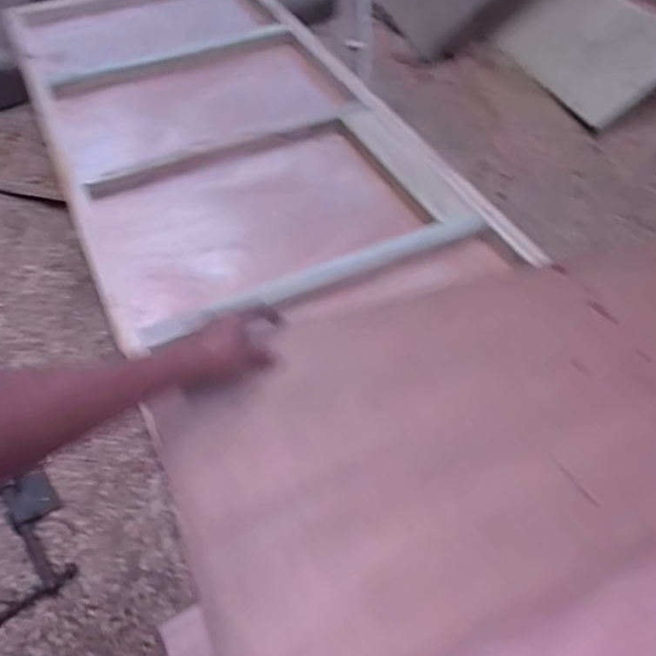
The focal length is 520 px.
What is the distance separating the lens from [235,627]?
481 millimetres

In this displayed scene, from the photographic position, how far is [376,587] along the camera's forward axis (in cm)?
52.7

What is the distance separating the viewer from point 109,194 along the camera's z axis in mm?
971

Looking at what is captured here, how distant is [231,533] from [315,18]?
5.244 ft

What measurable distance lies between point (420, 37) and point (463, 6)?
0.159 meters

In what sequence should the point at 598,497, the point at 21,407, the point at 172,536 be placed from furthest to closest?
the point at 172,536 → the point at 598,497 → the point at 21,407

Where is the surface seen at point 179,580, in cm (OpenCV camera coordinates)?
(-21.3, 36.1, 73.2)

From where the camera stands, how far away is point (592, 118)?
4.596 feet

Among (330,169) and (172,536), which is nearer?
(172,536)

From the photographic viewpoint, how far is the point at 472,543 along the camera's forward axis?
1.851 ft

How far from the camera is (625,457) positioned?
0.671m

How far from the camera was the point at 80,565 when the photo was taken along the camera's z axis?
0.731 meters

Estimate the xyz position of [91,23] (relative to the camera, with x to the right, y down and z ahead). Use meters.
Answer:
(-0.698, -0.895, 1.473)

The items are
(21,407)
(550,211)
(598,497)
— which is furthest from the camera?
(550,211)

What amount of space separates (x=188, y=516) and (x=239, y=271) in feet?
1.589

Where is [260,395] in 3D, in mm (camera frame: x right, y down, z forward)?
(-81, 80, 618)

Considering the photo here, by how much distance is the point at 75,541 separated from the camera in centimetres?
74.8

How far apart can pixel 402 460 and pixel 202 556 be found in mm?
245

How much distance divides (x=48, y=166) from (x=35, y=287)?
15.09 inches

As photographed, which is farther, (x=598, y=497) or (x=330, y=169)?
(x=330, y=169)

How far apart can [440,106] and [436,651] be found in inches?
53.12

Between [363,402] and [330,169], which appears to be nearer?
[363,402]

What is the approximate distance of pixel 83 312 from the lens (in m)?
1.021
